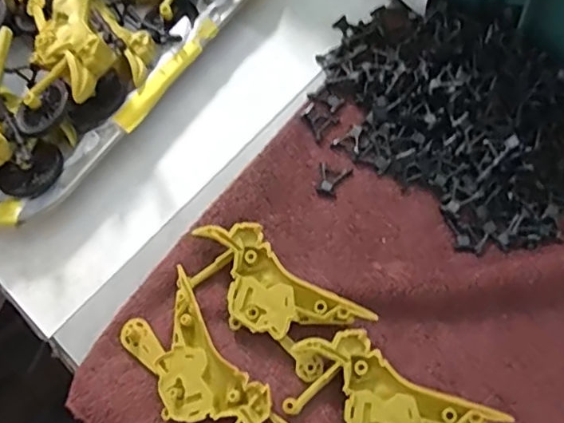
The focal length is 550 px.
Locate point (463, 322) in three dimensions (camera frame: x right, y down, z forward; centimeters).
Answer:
(9.6, 5.9, 29.0)

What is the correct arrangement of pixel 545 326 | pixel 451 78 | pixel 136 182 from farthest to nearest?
pixel 136 182 → pixel 451 78 → pixel 545 326

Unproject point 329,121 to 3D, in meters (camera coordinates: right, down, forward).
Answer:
(0.030, -0.056, 0.343)

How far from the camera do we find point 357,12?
0.375m

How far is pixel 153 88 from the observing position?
0.349m

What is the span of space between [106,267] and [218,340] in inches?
3.28

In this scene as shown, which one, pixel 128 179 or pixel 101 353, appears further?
pixel 128 179

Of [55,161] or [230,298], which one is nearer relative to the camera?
[230,298]

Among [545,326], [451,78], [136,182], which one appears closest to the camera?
[545,326]

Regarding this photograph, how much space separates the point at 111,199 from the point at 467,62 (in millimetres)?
232

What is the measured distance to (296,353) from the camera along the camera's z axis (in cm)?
29.2

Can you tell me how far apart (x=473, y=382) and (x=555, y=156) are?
13.6cm

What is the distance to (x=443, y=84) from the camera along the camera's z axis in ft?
1.049

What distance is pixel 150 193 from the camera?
34.7 centimetres

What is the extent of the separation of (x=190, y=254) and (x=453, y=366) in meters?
0.156

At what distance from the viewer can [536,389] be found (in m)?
0.273

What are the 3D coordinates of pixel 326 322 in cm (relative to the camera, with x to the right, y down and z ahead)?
(2.4, 5.8, 29.2)

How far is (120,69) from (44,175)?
0.081m

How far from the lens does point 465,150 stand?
309 millimetres

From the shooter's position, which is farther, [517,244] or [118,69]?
[118,69]

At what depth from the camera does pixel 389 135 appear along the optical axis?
0.329 m

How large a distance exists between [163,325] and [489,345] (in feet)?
0.577

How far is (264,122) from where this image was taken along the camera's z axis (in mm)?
355
